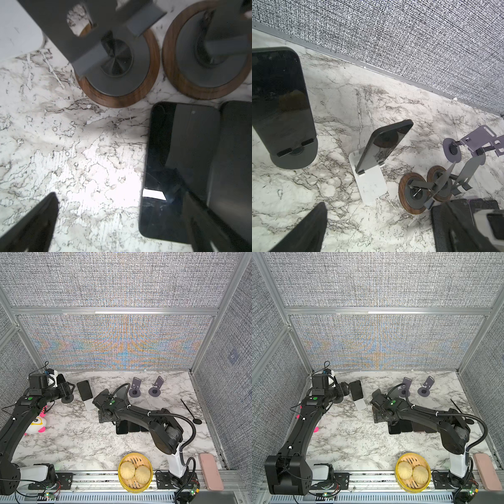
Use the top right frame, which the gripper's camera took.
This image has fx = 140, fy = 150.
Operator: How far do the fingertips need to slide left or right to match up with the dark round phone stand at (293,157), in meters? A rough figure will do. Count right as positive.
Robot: -0.18
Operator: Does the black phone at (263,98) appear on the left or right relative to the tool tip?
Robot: left
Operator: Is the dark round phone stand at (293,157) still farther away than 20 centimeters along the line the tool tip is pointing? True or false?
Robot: False.
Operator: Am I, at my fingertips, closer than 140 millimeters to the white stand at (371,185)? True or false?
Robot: False.
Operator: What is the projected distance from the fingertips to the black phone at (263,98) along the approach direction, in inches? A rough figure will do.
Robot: 4
